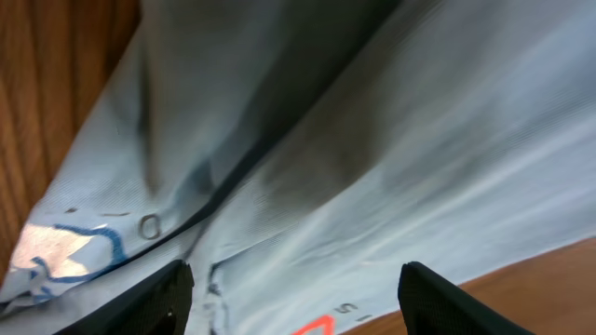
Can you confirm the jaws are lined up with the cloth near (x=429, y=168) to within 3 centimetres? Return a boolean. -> False
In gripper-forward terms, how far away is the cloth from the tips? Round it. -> I'd say 4 centimetres.
